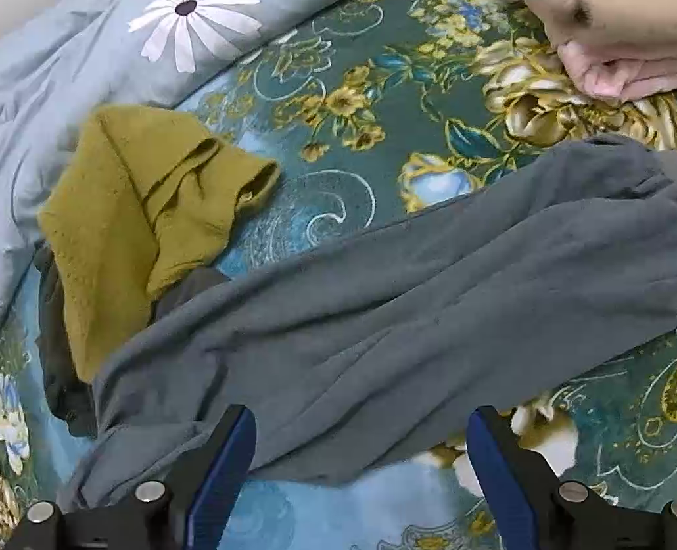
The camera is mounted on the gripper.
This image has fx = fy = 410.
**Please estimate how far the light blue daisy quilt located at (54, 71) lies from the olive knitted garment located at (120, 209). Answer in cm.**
Around 50.3 cm.

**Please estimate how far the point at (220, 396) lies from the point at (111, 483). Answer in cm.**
Around 15.9 cm.

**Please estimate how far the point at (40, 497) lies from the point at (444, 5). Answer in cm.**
Around 97.5 cm.

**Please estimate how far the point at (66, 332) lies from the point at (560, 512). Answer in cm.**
Around 45.6 cm.

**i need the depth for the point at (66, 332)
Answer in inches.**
Around 14.3 in.

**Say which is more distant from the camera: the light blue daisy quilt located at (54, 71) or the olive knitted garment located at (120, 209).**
It would be the light blue daisy quilt.

